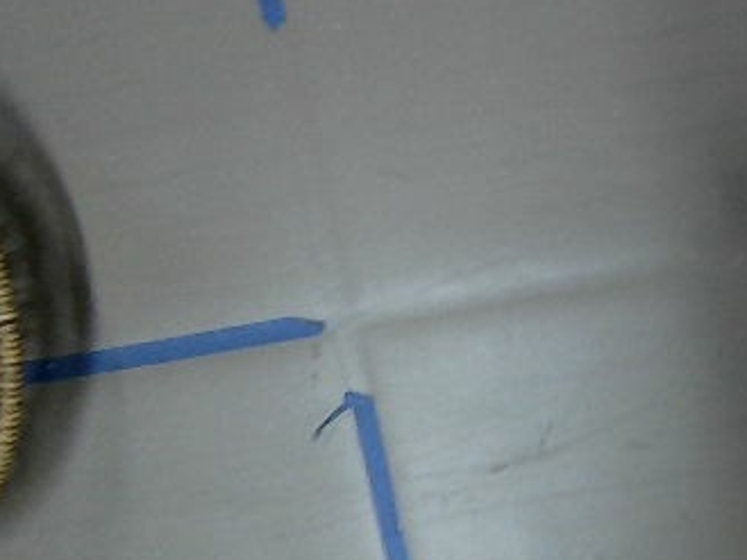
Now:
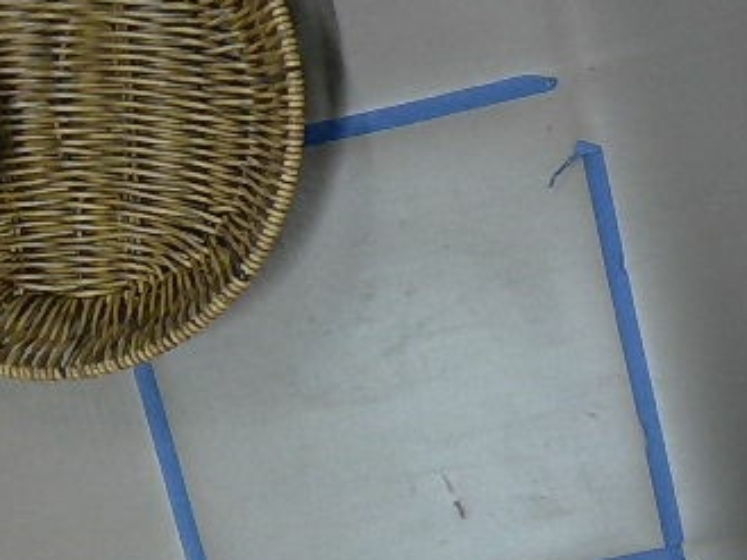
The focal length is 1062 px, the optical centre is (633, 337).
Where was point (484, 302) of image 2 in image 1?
[248, 555]
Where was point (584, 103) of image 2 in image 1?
[353, 350]
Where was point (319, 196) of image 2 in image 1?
[68, 433]
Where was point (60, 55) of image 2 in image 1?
out of view
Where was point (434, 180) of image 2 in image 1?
[192, 423]
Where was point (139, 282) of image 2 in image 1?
out of view
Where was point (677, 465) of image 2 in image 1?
out of view
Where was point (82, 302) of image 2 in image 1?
out of view
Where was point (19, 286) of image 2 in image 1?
out of view
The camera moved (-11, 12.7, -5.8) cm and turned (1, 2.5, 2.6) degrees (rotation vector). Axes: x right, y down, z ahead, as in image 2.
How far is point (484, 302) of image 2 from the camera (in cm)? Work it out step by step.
Same point in image 1: (248, 555)
Lens distortion: small
Corrected for the turn = (248, 555) rotated by (-1, -2.5, -2.6) degrees = (204, 597)
Parallax in y = 597 − 302 = 295 px
Pixels from centre = 597 − 337 = 260 px
Depth = (focal length × move down − pixels from centre × move ahead) / parallax = (1062 × 12.7 − 260 × (-5.8)) / 295 = (13487.4 − (-1508)) / 295 = 14995.4 / 295 = 50.8 cm
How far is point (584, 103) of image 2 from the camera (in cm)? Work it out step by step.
Same point in image 1: (353, 350)
Lens distortion: small
Corrected for the turn = (353, 350) rotated by (-1, -2.5, -2.6) degrees = (304, 383)
Parallax in x = 304 − 584 = -280 px
Pixels from centre = 304 − 633 = -329 px
Depth = (focal length × move right − pixels from centre × move ahead) / parallax = (1062 × (-11) − (-329) × (-5.8)) / (-280) = (-11682 − 1908.2) / (-280) = -13590.2 / (-280) = 48.5 cm
